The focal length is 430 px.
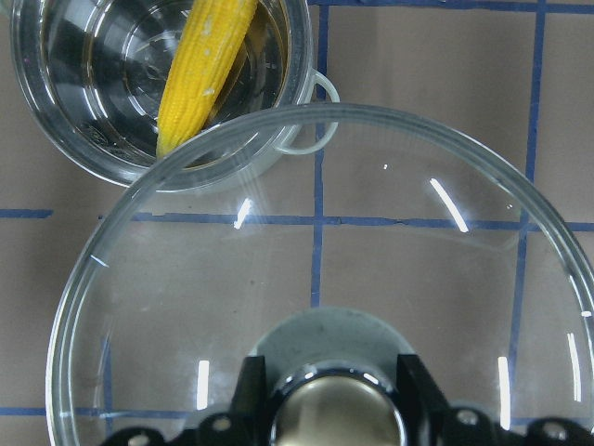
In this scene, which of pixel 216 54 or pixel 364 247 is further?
pixel 364 247

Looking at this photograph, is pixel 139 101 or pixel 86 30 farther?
pixel 139 101

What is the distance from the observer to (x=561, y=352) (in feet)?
1.661

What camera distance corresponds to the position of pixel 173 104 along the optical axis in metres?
0.391

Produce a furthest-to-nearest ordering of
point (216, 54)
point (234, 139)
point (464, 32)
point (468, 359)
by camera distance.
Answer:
point (468, 359)
point (464, 32)
point (216, 54)
point (234, 139)

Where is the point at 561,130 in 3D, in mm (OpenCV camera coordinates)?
(292, -103, 479)

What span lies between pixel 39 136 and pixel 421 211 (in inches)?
17.19

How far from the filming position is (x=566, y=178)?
0.484m

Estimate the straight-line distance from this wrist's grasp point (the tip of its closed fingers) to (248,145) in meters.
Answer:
0.242

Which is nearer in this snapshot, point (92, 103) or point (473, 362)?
point (92, 103)

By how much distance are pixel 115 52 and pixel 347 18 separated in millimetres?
243

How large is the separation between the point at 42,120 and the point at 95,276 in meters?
0.215

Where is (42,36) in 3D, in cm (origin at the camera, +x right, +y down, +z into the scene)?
(-21.1, -15.3, 35.2)

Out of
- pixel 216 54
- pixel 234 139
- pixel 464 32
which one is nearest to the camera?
pixel 234 139

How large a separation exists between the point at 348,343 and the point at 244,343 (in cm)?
37.5

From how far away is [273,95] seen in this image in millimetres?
426

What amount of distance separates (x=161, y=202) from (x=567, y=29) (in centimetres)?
48.6

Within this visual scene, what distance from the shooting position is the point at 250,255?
493mm

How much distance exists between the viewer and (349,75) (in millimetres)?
473

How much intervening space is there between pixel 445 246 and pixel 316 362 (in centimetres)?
38.8

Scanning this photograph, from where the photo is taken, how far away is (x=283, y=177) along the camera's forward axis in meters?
0.484

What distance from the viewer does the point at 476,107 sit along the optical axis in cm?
47.6

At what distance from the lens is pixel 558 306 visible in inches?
19.69

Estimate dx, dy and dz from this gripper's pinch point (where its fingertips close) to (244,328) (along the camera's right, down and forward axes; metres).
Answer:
(-0.075, 0.065, 0.341)

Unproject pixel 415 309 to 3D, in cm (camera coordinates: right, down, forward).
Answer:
(13.5, 10.1, 50.0)

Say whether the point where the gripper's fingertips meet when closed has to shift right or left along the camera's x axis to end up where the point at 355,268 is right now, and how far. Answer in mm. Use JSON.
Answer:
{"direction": "right", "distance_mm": 54}

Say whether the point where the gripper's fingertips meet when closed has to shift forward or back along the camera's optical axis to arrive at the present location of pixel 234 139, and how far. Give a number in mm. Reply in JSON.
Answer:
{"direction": "forward", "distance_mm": 49}
